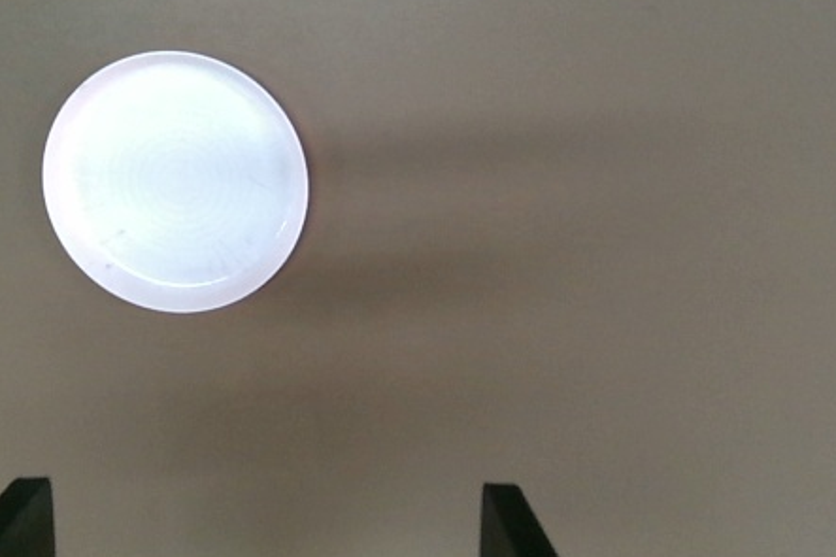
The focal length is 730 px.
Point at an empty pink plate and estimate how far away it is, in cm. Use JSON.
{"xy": [176, 184], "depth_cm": 52.3}
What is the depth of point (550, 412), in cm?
56.4
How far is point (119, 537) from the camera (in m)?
0.604
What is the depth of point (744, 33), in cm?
48.6
